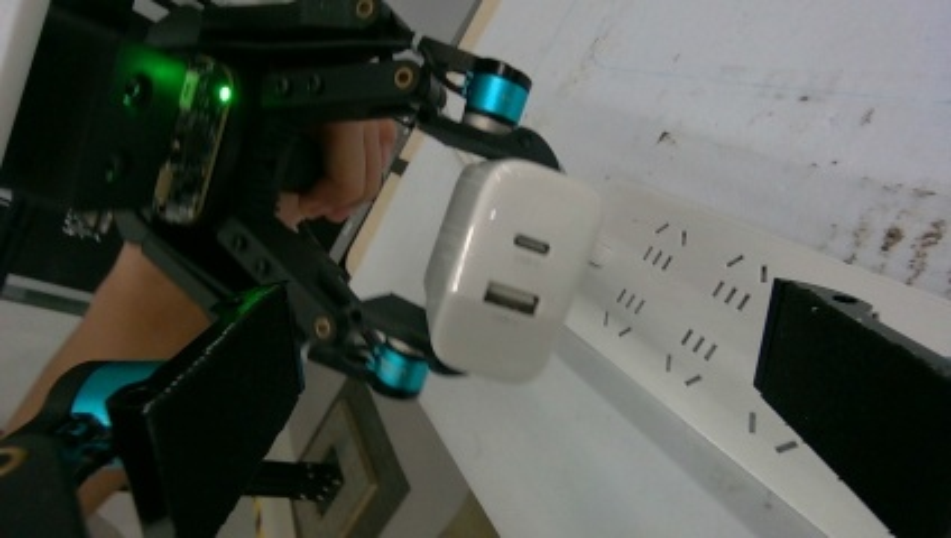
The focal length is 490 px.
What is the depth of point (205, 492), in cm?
6.6
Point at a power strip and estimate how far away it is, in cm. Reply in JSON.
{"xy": [669, 312], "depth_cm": 22.8}
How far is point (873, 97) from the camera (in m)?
0.220
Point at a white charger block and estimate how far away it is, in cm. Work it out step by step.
Pixel: (512, 247)
Edge pixels: (470, 370), (541, 167)
Size in the image = √((541 - 470)² + (370 - 167)²) = 215 px
Real size ≈ 4.8 cm
Depth = focal length · real size / size in the image = 490 · 4.8 / 215 = 10.9 cm
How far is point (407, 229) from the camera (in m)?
0.508
